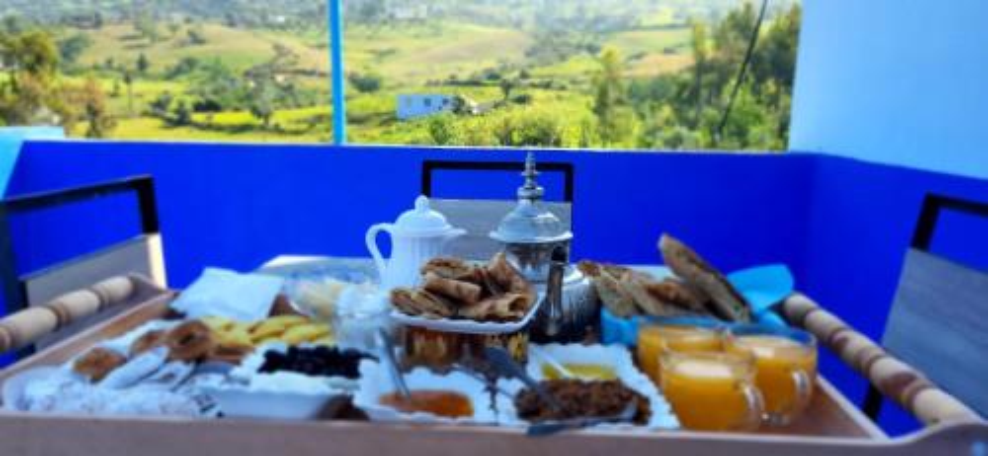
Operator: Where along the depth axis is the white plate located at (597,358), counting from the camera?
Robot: Measured from the camera, the white plate located at (597,358) is 1018 mm away.
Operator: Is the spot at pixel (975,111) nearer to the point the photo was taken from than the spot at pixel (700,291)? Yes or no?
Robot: no
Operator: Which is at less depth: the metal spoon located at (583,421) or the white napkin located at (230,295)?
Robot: Between the metal spoon located at (583,421) and the white napkin located at (230,295), the one that comes first in depth is the metal spoon.
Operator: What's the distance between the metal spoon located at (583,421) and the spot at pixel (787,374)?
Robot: Going straight from the metal spoon located at (583,421) to the spot at pixel (787,374) covers 219 mm.
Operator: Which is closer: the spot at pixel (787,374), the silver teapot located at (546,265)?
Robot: Between the spot at pixel (787,374) and the silver teapot located at (546,265), the lens is nearest to the spot at pixel (787,374).
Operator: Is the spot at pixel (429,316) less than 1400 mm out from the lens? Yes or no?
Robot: yes
